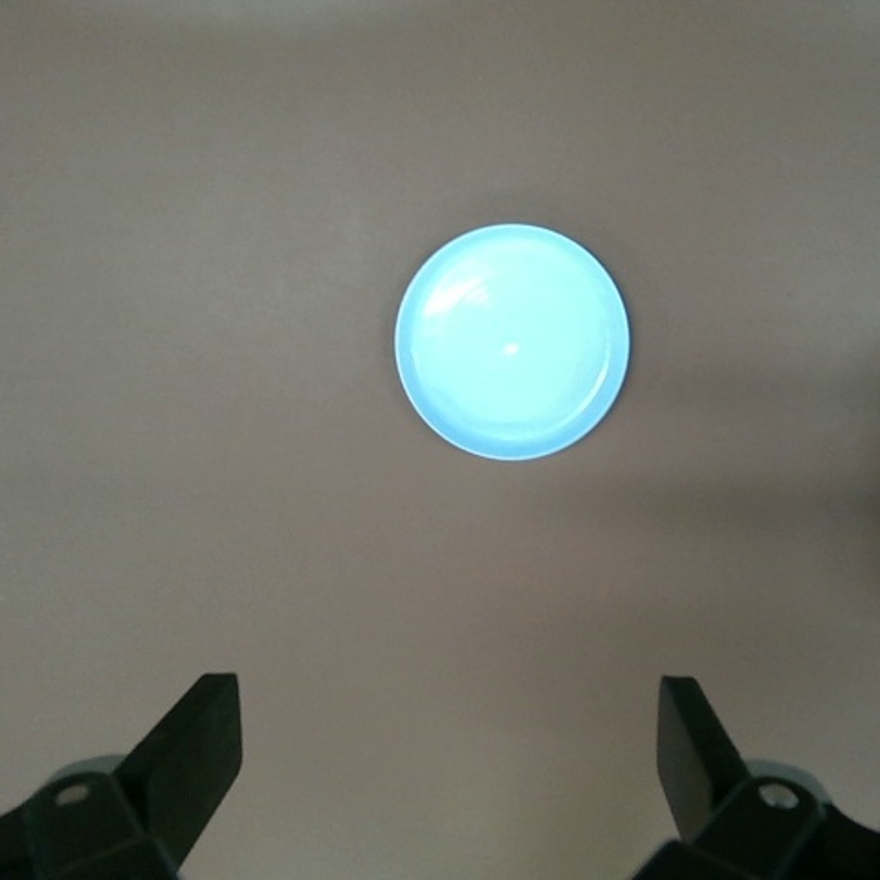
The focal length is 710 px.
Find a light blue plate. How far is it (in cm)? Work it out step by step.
Position in the image: (514, 330)
Endpoints: (513, 224), (513, 459)
Size in pixels = 459 - 224 = 235 px
Actual size ≈ 18.6 cm
Depth = focal length × actual size / size in pixels = 710 × 18.6 / 235 = 56.2 cm
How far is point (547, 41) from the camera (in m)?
0.542
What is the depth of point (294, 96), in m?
0.562
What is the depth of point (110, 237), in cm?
59.1
